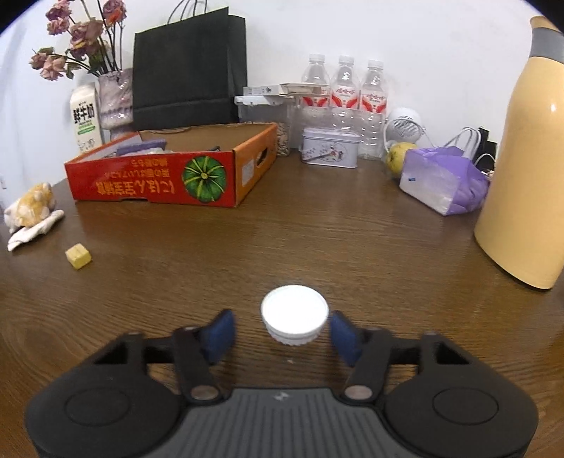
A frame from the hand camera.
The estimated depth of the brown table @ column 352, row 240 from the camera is 10.0in.
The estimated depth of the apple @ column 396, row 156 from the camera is 15.3in.
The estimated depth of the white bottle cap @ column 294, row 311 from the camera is 6.1in.
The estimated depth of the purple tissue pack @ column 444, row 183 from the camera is 11.7in.
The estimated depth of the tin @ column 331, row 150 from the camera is 17.3in.
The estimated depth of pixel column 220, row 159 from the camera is 10.5in.
